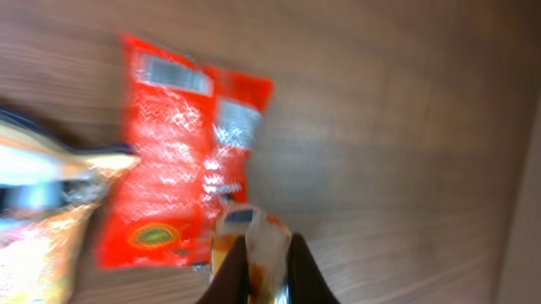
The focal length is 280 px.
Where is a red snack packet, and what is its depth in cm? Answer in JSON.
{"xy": [153, 236], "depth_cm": 19.7}
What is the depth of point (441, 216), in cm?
47.7
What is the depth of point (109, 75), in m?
0.188
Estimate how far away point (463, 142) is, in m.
0.477
